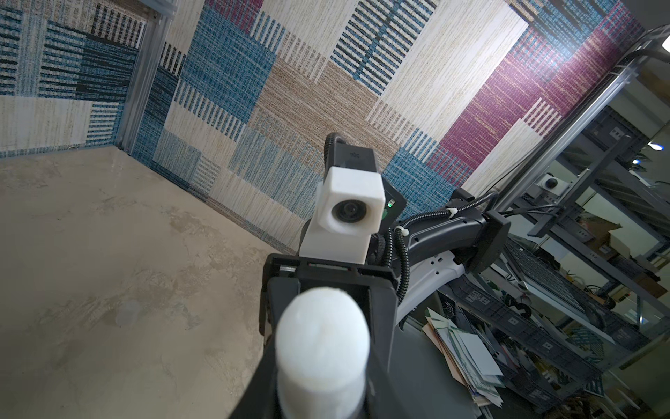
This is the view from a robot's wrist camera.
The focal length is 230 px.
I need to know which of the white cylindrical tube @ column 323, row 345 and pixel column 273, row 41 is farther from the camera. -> The farther one is pixel column 273, row 41.
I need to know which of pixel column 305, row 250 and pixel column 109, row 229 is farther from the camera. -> The farther one is pixel column 109, row 229.
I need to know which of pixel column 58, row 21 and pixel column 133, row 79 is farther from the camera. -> The farther one is pixel column 133, row 79.
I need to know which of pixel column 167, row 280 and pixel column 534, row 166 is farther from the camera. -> The farther one is pixel column 534, row 166.
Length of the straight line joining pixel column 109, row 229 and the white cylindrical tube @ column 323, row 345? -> roughly 584 mm
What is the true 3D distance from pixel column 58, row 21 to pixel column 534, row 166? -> It's about 1097 mm.
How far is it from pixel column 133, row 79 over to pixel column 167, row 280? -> They're about 543 mm apart.
